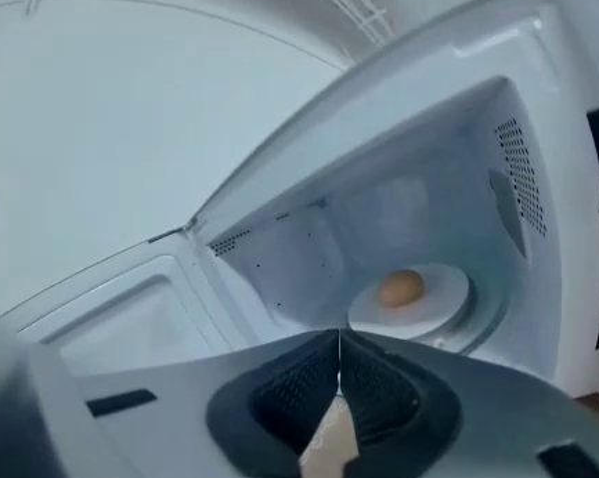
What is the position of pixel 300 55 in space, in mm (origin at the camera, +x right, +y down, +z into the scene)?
(-44, -1293, 1195)

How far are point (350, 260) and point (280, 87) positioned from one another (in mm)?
1030

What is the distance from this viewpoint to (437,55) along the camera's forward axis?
5.3 cm

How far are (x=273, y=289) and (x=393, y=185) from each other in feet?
0.823

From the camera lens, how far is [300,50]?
4.008 ft

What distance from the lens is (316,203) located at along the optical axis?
38.1cm

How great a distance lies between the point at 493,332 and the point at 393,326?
0.318ft

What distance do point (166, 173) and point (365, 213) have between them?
0.549 metres

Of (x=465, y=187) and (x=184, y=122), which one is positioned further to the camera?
(x=184, y=122)

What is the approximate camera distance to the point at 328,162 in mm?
104

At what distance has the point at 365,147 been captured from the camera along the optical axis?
9.4 centimetres

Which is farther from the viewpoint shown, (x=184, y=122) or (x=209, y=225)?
(x=184, y=122)

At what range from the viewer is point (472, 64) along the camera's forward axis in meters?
0.047

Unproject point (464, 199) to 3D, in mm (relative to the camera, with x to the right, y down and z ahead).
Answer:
(246, -59, 250)

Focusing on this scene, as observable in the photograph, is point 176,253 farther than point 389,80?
Yes

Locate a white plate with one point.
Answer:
(447,290)

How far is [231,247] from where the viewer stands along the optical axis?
253 mm

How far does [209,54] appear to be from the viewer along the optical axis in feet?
2.309

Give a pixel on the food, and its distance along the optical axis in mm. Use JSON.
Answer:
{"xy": [400, 288], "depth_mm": 211}
